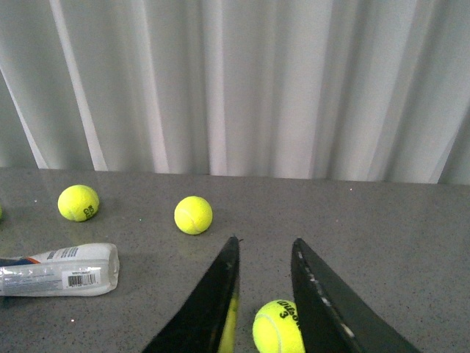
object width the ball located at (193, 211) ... 65 millimetres
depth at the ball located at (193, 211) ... 494 millimetres
